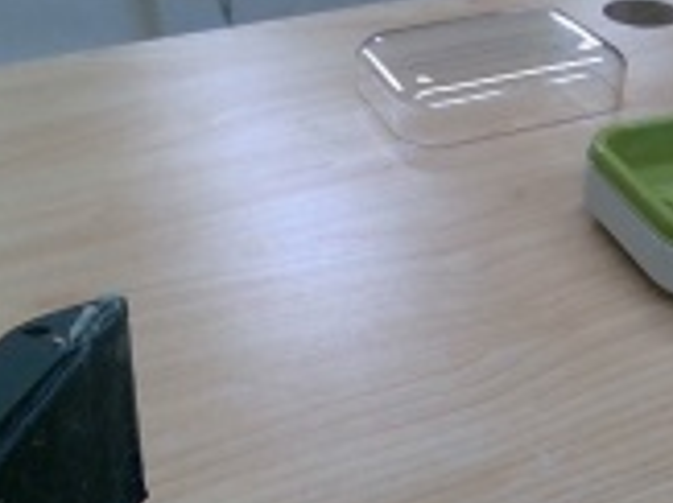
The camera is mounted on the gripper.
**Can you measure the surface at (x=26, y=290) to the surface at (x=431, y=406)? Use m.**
It comes to 0.178m.

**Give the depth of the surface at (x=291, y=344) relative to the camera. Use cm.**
33.6cm.

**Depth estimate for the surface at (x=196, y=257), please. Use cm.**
Estimated at 38.5cm.

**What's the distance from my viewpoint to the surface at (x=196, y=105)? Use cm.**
Roughly 50.5cm.

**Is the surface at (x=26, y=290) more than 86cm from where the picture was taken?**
no

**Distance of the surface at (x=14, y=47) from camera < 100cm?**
no

